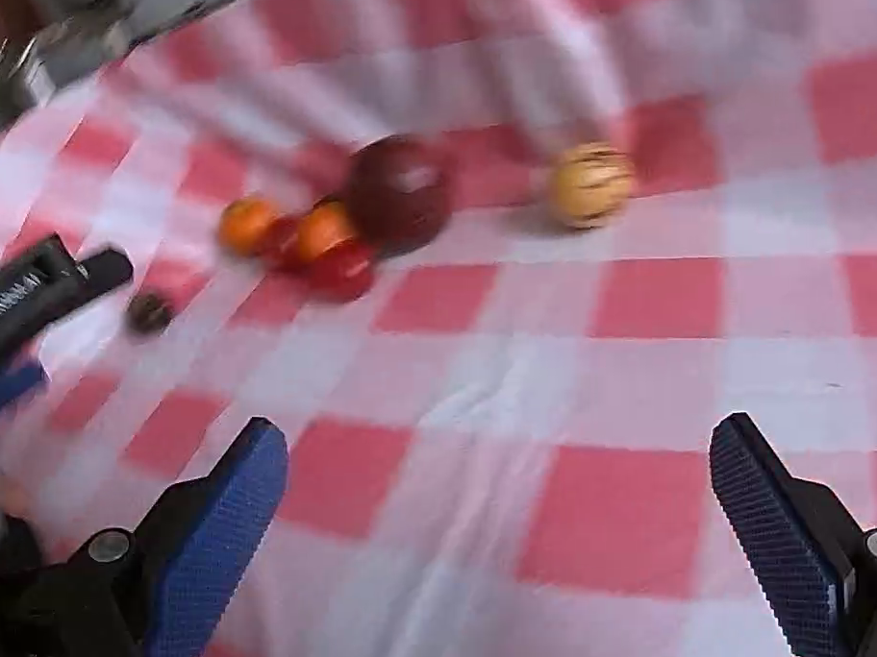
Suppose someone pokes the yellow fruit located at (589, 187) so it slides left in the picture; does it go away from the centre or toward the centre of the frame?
Toward the centre.
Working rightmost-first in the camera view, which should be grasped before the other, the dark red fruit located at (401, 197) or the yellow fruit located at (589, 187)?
The yellow fruit.
